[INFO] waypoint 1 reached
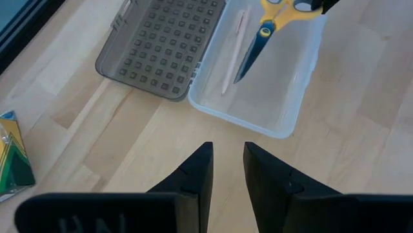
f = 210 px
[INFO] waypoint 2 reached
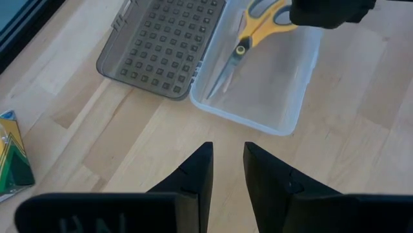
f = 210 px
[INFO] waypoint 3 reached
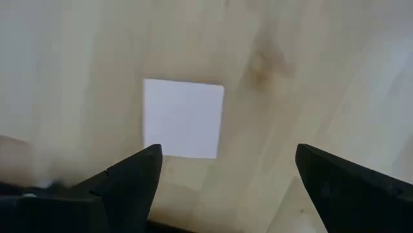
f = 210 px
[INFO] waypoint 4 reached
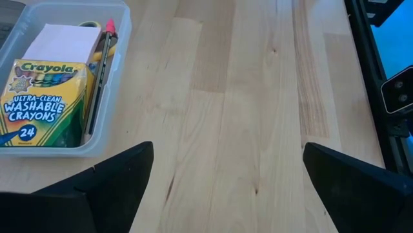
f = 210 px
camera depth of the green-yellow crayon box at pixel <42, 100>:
8 inches
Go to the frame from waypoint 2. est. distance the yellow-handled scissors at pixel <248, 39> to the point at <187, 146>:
6 inches
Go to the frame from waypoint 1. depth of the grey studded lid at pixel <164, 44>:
12 inches
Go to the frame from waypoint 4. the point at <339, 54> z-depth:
12 inches
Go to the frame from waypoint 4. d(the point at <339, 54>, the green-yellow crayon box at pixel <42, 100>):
15 inches
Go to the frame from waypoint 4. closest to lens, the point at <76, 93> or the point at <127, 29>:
the point at <76, 93>
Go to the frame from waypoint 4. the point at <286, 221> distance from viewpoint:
8 inches
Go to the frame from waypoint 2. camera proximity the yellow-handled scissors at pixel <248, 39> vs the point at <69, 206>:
the point at <69, 206>
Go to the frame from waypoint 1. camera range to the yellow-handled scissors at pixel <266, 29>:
9 inches
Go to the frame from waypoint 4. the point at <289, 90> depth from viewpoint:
11 inches
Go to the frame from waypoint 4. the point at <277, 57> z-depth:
12 inches
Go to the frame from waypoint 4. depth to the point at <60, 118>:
8 inches
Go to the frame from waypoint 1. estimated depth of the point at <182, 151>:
11 inches
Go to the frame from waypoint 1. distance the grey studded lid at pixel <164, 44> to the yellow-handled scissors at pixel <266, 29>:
6 inches
